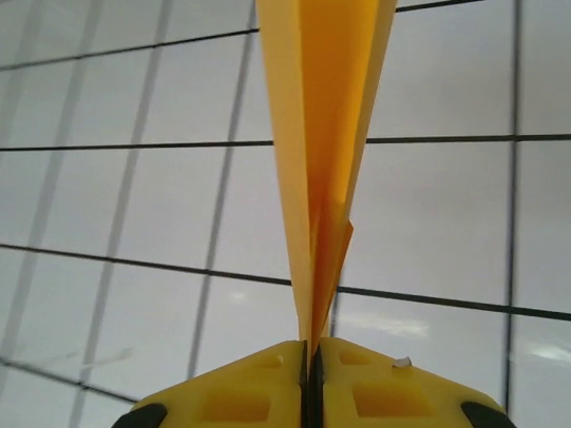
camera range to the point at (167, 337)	0.312 m
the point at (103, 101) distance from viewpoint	0.403 m
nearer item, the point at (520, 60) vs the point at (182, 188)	the point at (520, 60)
